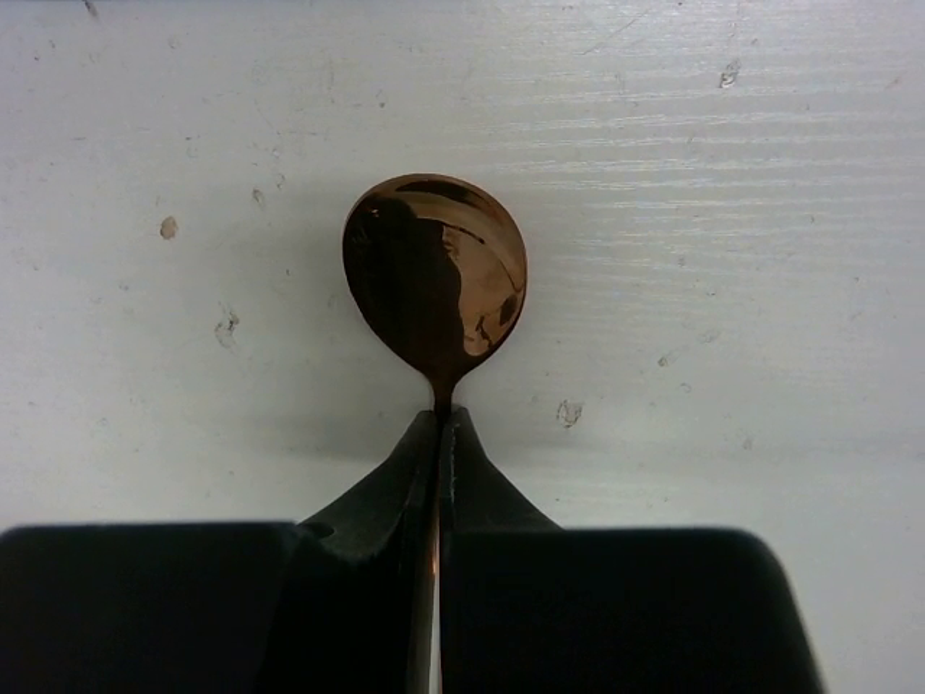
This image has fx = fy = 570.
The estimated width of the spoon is 1.6 in.
